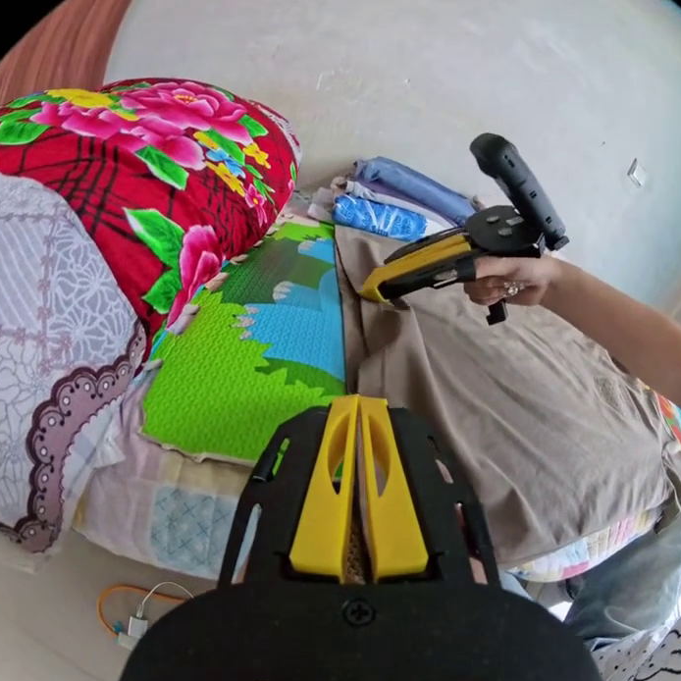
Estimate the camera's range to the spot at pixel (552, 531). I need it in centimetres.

Around 18.0 cm.

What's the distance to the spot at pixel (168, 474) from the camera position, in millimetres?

Around 171 mm.

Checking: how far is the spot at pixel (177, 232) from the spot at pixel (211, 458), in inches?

Around 8.0 in.

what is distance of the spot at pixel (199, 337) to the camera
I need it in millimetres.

Around 266 mm.

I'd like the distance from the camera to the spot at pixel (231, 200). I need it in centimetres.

Around 35.6 cm.

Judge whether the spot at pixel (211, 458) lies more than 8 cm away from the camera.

Yes.

